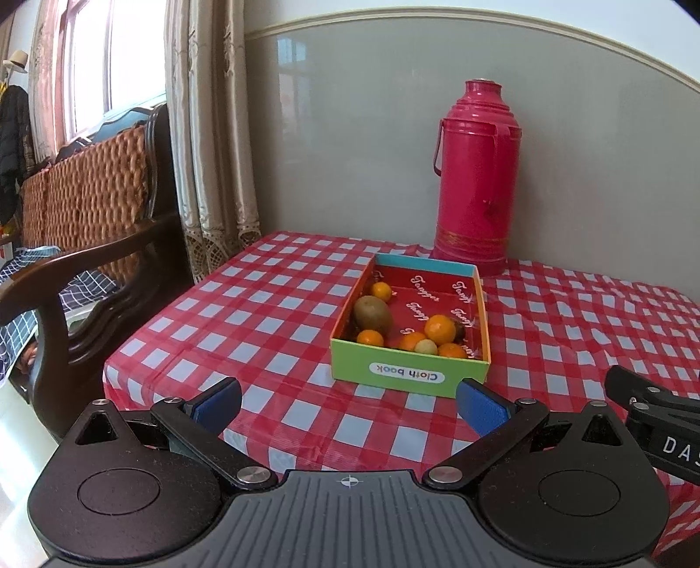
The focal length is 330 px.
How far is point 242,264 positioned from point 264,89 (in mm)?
464

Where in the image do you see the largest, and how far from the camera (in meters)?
(440, 329), 0.370 meters

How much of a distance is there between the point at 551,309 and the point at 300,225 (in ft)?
2.045

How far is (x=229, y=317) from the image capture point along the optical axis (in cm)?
46.7

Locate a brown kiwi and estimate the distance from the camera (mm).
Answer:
(373, 313), 394 mm

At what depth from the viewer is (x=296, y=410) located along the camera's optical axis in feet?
1.058

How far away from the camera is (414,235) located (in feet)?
2.428

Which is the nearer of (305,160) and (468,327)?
(468,327)

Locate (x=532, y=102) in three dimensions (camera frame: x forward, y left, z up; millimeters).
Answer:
(504, -376, 414)

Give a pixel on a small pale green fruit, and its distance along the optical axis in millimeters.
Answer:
(425, 348), 343 millimeters

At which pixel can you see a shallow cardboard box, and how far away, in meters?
[409, 374], 0.327 meters

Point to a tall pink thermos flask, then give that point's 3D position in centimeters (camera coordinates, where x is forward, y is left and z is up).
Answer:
[474, 175], at (49.0, -20.7, 21.3)

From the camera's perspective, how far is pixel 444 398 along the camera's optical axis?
13.15 inches

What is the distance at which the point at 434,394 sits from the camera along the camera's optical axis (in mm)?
335

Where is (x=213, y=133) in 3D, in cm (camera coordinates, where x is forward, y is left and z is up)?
(65.2, 32.4, 40.2)

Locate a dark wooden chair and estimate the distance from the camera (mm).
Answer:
(92, 267), 549 mm

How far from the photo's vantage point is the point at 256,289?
1.775ft

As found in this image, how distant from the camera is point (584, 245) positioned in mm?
600

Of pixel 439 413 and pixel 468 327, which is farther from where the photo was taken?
pixel 468 327

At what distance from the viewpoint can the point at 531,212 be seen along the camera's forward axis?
0.618 metres

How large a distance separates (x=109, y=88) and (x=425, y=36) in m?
1.319

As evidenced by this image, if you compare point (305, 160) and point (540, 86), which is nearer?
point (540, 86)

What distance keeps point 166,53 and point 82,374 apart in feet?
2.718
